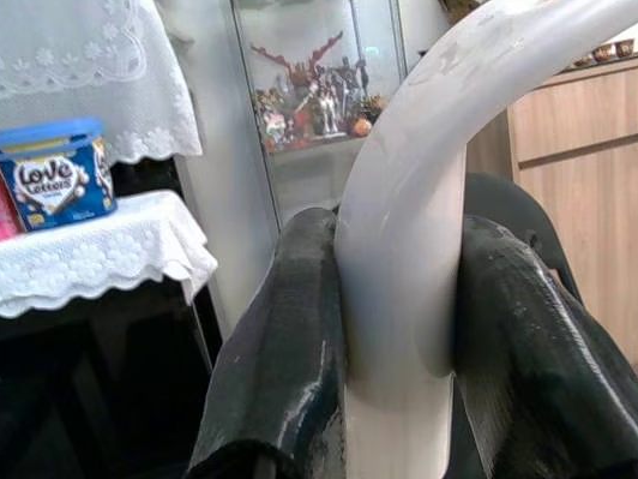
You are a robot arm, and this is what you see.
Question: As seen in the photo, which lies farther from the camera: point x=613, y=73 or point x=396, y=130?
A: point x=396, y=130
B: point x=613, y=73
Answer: B

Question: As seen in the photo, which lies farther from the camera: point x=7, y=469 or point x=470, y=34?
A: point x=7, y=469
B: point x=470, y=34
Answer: A

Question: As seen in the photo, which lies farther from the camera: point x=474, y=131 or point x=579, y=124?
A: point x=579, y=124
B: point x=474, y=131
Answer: A

